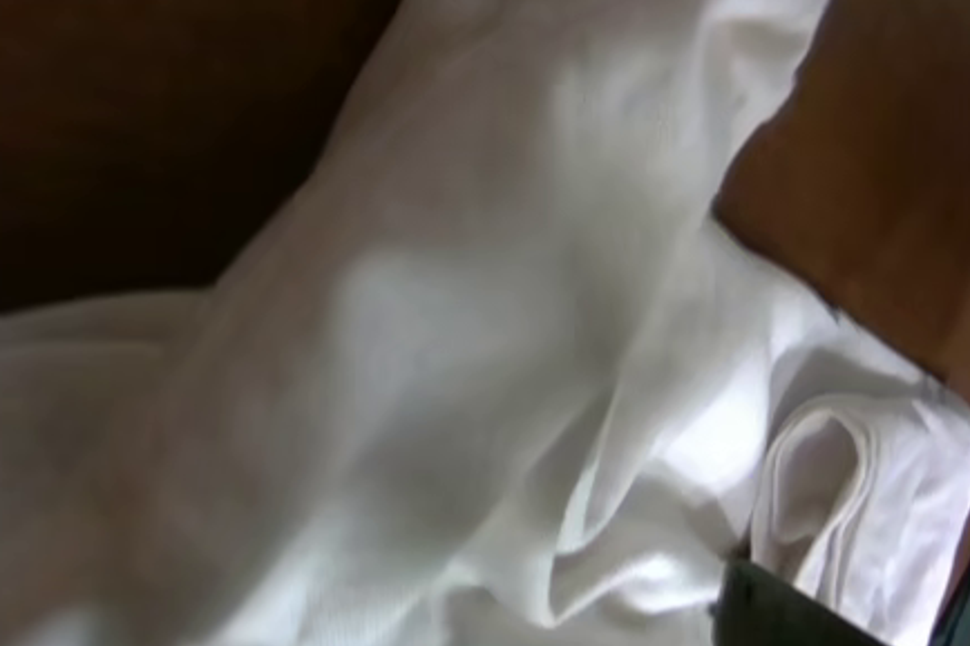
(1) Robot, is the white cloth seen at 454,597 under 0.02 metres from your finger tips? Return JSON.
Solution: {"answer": true}
